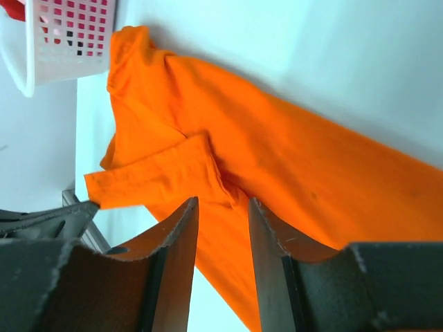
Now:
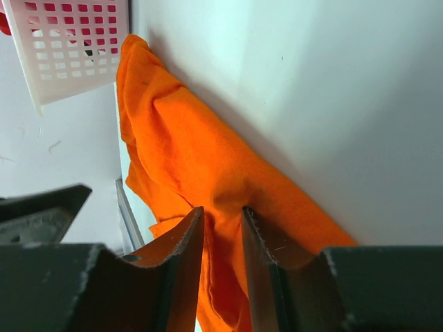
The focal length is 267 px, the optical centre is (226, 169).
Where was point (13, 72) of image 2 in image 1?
out of view
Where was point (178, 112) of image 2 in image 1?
[181, 86]
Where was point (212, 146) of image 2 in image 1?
[213, 102]
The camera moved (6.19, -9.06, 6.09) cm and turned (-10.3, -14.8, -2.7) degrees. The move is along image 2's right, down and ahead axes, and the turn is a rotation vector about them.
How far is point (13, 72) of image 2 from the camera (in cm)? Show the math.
In image 1: out of view, so can't triangulate
Depth ≈ 43.6 cm
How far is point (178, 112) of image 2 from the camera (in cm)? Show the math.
In image 1: (181, 86)
Lens distortion: small
Corrected for the turn = (181, 86) rotated by (10.3, 14.8, 2.7) degrees = (255, 30)
Shift in y = 30 - 112 = -82 px
Pixels from centre = 30 - 169 = -139 px
Depth = (focal length × move down - pixels from centre × move ahead) / shift = (267 × (-9.06) - (-139) × 6.09) / (-82) = (-2419.02 - (-846.51)) / (-82) = -1572.51 / (-82) = 19.2 cm
